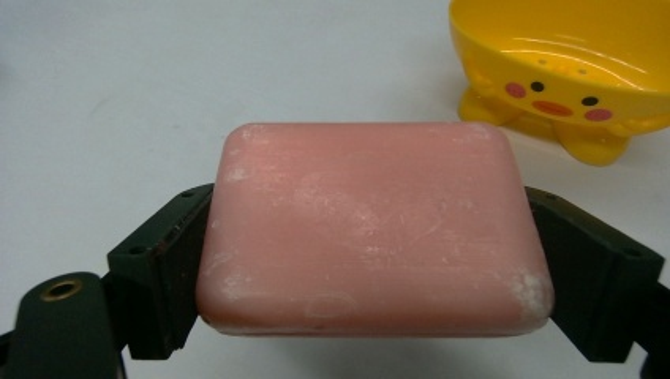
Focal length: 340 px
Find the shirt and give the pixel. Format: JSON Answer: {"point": null}
camera to the pink soap bar at (372, 228) distance pls
In inches, please. Format: JSON Answer: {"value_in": 2.9}
